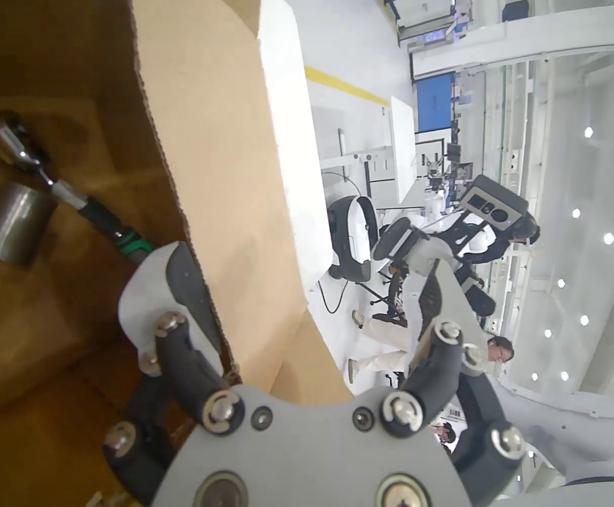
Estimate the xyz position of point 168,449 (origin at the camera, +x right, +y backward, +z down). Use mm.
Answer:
(-43, -72, 60)

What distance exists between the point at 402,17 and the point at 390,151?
14.423 feet

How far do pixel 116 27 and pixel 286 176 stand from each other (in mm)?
368

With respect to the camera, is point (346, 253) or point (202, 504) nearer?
point (202, 504)

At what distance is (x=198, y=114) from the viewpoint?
4.69 inches

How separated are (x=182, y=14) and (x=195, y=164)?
0.227 feet

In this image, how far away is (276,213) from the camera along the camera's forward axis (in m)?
0.191

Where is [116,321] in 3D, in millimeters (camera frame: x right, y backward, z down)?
(-188, -234, 67)

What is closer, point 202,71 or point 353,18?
point 202,71

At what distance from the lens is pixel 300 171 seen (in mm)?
534

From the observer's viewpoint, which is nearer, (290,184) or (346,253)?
(290,184)

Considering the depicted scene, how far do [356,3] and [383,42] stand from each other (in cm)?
112.0

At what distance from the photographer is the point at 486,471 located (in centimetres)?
5.2

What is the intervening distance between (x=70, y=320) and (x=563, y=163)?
6968mm

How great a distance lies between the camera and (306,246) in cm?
58.7

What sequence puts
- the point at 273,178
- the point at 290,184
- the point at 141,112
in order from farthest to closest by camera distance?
the point at 290,184, the point at 141,112, the point at 273,178

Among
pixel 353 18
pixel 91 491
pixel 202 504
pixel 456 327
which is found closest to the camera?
pixel 202 504

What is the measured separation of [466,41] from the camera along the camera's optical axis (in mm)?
3962

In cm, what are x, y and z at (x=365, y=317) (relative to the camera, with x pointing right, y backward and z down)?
(73.0, -298.4, 78.9)

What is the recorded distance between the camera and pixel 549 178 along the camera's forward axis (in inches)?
176.73

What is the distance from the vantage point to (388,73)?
3561mm

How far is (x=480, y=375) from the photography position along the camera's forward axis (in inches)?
2.89

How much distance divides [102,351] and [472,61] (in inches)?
243.48
